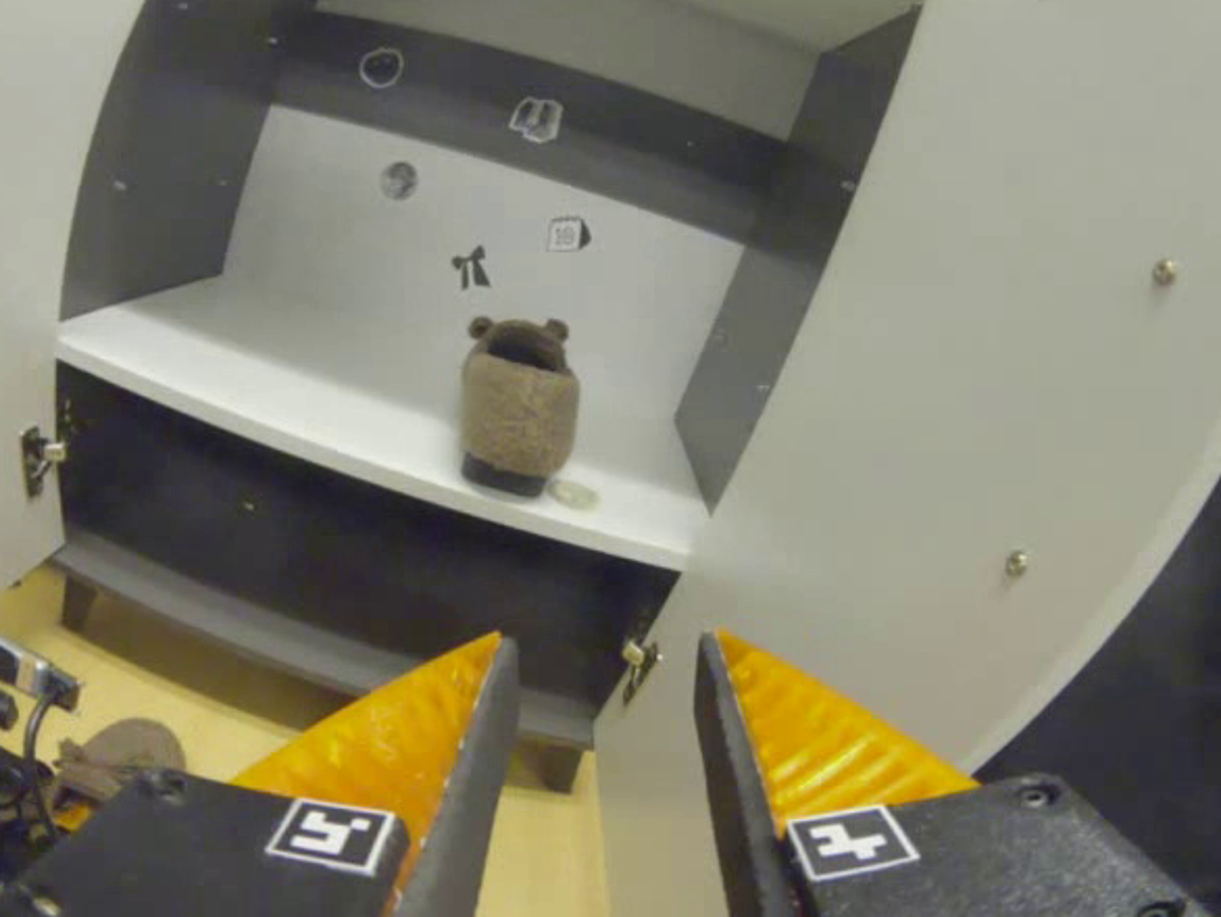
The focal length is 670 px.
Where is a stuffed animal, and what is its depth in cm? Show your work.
Location: (515, 407)
Endpoints: (461, 405), (578, 405)
Apparent span = 578 - 461 = 117 px
Real span ~ 7.2 cm
Depth = focal length * real span / apparent span = 670 * 7.2 / 117 = 41.2 cm
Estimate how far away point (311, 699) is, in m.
0.49
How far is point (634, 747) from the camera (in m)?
0.38
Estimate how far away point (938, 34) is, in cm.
29.8
